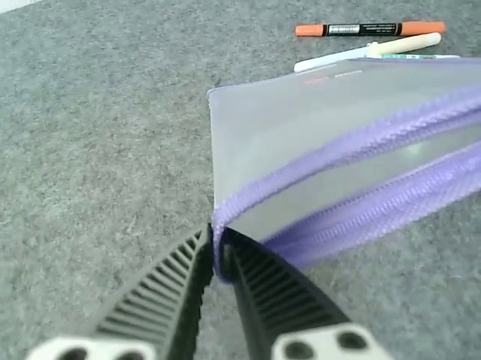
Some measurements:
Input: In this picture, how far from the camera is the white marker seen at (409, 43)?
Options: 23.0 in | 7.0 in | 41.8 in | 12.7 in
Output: 12.7 in
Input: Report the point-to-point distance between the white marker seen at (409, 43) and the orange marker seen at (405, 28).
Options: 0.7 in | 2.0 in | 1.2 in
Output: 0.7 in
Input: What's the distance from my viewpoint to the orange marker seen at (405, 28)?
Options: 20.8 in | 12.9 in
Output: 12.9 in
